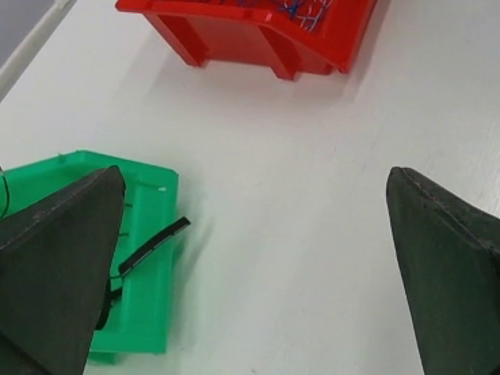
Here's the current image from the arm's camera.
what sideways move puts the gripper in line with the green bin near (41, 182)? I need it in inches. left: 6.1 inches
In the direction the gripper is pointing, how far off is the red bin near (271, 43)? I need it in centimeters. ~19.3 centimeters
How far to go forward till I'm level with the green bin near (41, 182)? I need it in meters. ~0.113 meters
